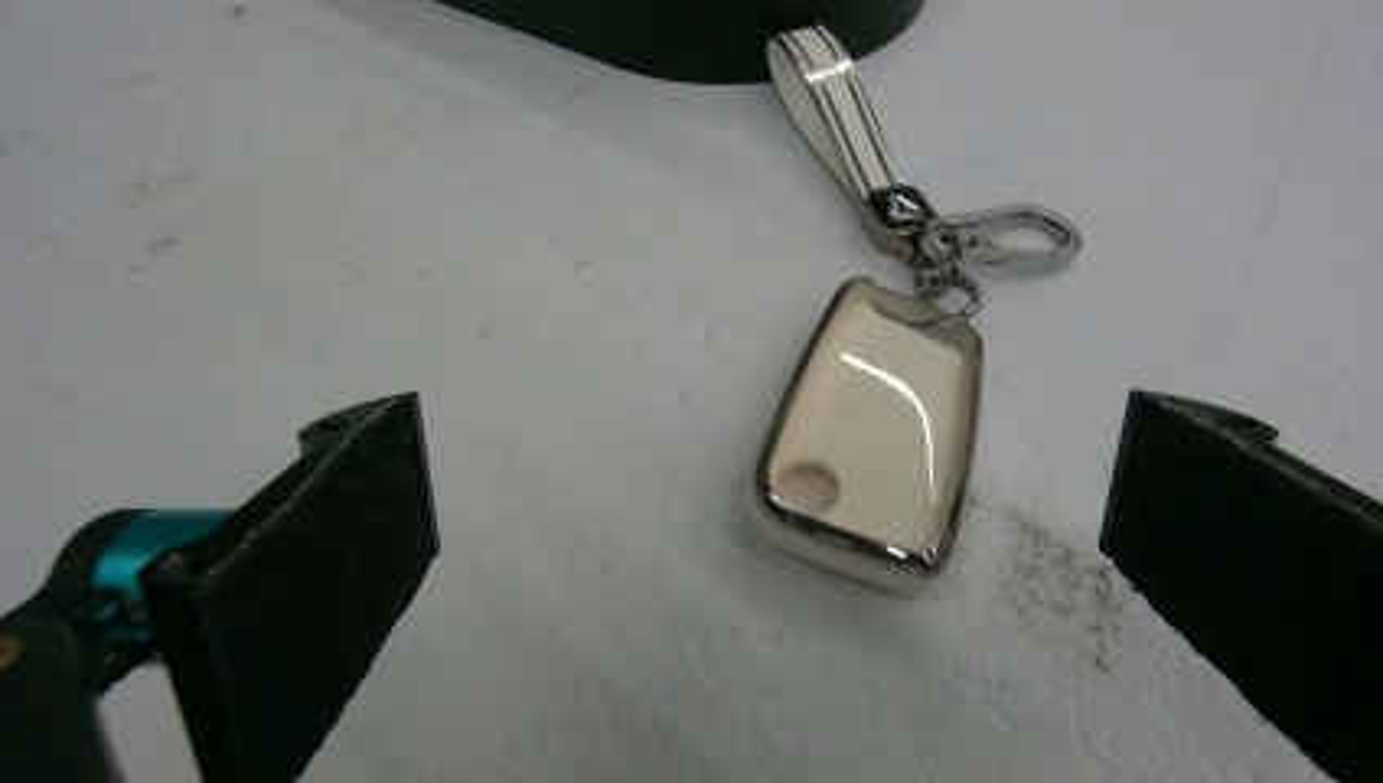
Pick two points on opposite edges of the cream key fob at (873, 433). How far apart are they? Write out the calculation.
Physical span ~ 3.9 cm
Edges: (784, 400), (967, 468)
Span in pixels = sqrt((967 - 784)**2 + (468 - 400)**2) = 195 px
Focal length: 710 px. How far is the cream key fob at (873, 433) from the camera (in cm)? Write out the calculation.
Depth = focal length * physical span / span in pixels = 710 * 3.9 / 195 = 14.2 cm
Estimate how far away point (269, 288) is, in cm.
19.4
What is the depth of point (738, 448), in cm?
15.7
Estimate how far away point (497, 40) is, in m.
0.265
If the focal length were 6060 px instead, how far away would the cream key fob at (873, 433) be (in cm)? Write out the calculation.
Depth = focal length * physical span / span in pixels = 6060 * 3.9 / 195 = 121.2 cm
